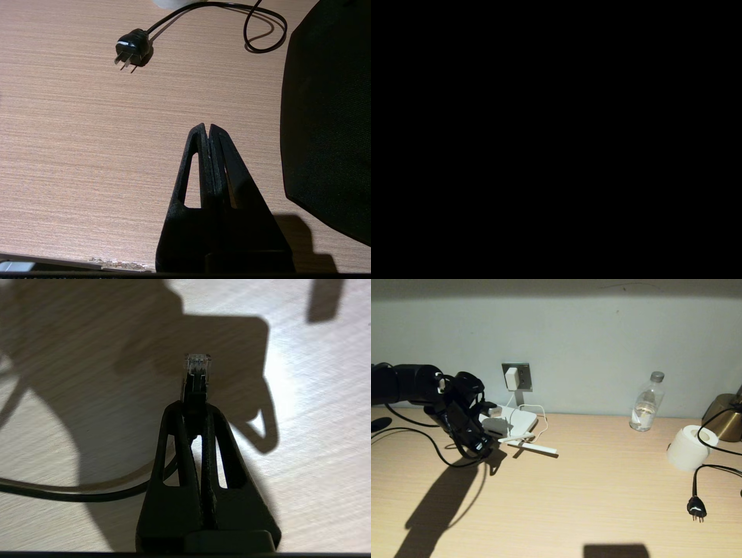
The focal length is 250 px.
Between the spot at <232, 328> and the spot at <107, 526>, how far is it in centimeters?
16.2 centimeters
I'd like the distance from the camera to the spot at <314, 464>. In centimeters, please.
16.9 centimeters
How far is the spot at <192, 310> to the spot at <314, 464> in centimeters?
12.5 centimeters
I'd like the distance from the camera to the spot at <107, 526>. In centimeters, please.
18.6 centimeters
